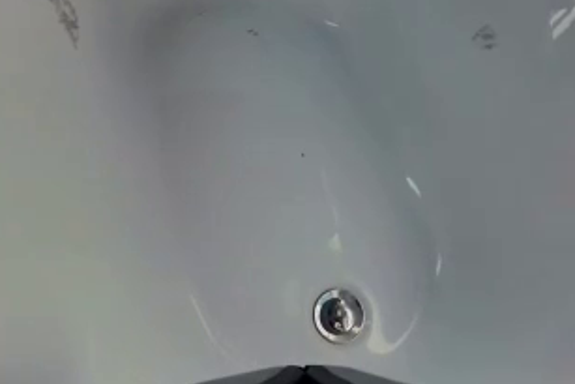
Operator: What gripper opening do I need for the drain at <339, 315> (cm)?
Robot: 6.6 cm.
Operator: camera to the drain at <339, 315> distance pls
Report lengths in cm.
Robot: 34.3 cm.
